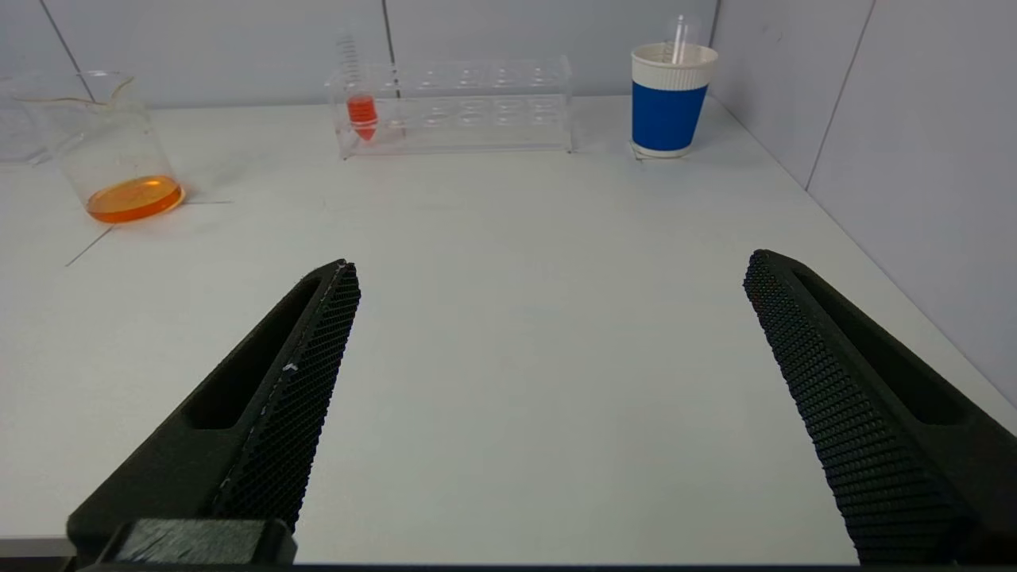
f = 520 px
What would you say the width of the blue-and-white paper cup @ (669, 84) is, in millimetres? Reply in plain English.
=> The blue-and-white paper cup @ (669, 84) is approximately 63 millimetres in width.
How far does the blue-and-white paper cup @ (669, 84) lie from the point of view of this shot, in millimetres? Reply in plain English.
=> The distance from the camera to the blue-and-white paper cup @ (669, 84) is 454 millimetres.
